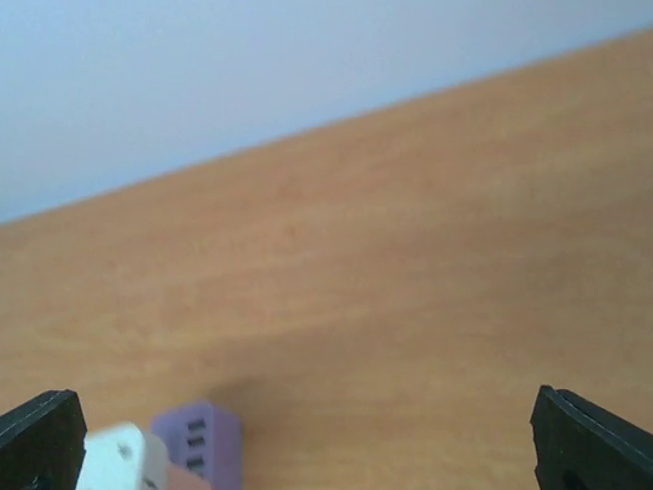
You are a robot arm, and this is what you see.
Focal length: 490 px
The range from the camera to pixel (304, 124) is 455 mm.
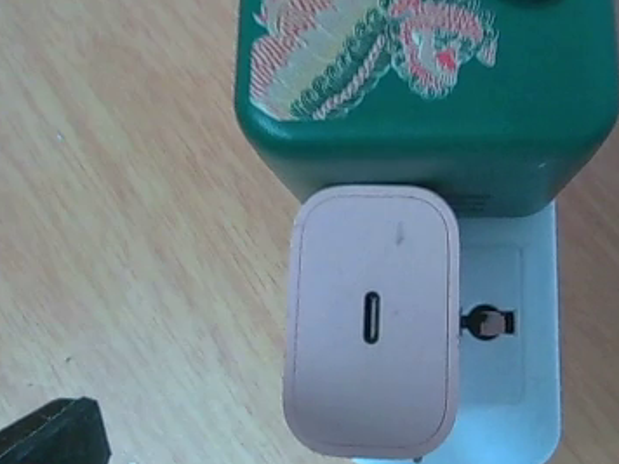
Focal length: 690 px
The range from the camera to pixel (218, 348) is 189 mm.
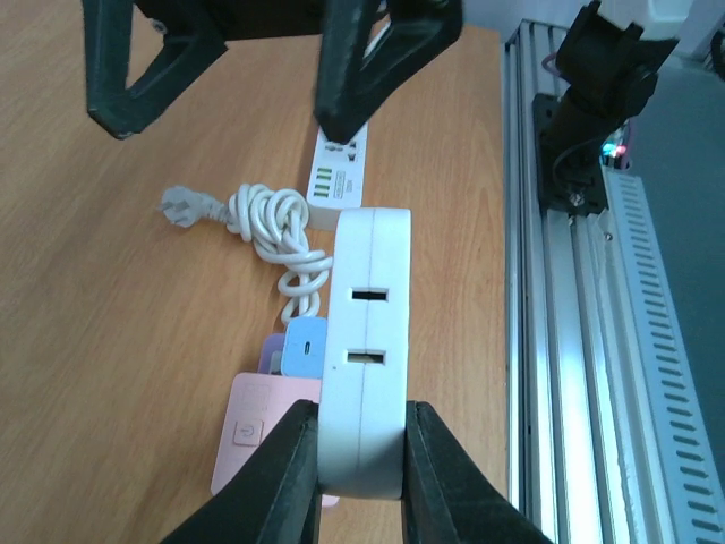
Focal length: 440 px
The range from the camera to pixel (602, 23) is 383 mm.
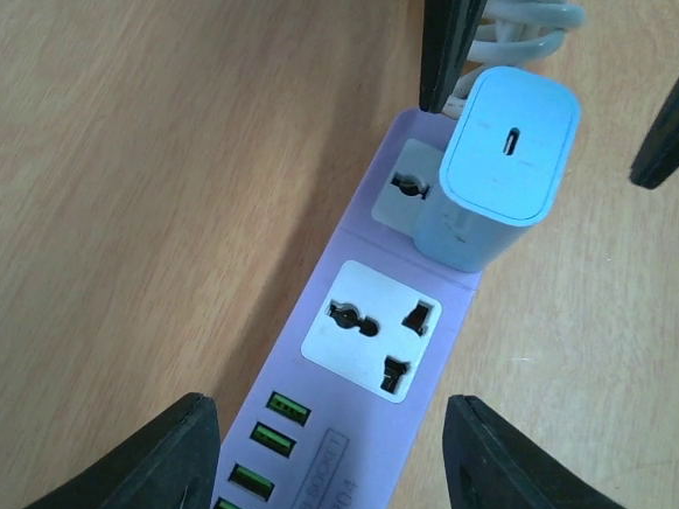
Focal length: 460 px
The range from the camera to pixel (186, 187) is 182 mm.
